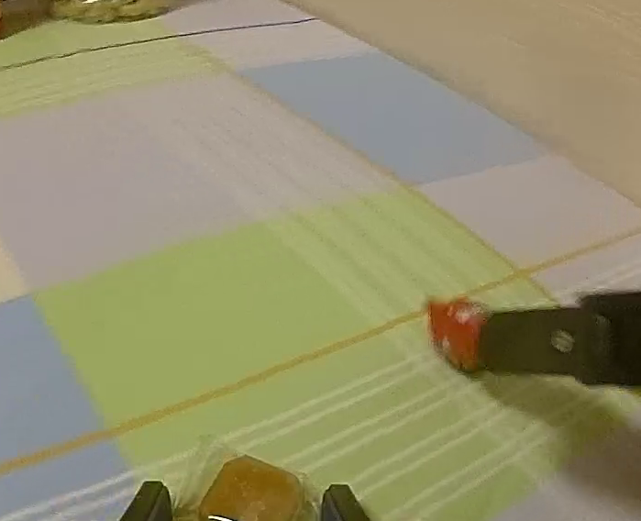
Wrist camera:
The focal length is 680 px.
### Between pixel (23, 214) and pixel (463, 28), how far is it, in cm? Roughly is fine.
The distance is about 29 centimeters.

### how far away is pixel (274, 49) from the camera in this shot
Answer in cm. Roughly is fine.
Somewhere near 43 centimeters.

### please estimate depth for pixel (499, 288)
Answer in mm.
Depth: 262 millimeters.

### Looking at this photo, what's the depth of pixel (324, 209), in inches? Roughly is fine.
That's 11 inches.

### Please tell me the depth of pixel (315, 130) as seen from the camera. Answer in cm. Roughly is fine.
35 centimeters from the camera.

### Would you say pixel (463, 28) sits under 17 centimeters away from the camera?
No.

